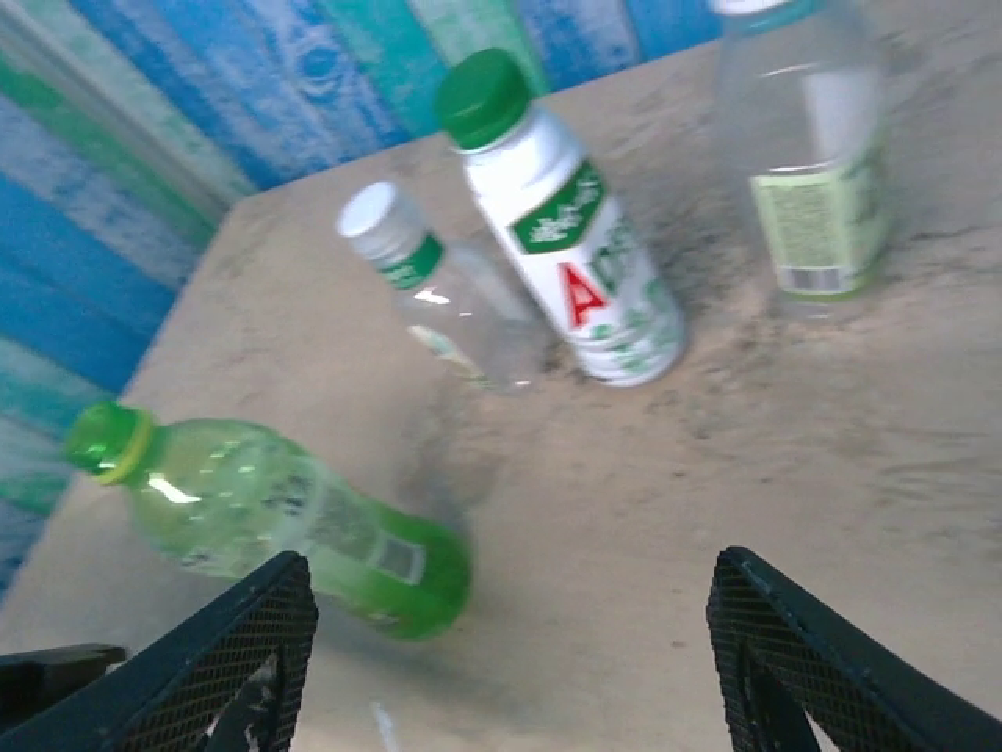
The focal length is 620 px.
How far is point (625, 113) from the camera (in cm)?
52.6
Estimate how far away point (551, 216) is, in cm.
27.3
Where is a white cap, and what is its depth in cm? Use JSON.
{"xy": [373, 212], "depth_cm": 31.8}
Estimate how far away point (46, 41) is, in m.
0.725
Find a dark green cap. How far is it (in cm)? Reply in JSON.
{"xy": [481, 94], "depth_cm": 24.0}
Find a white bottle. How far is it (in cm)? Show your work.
Position in the image: (572, 251)
Edge pixels: (508, 251), (606, 189)
Span in the image = √((606 - 508)² + (251 - 189)²) = 116 px
Physical span ≈ 5.4 cm
Distance from the camera = focal length · physical span / span in the image = 620 · 5.4 / 116 = 28.9 cm
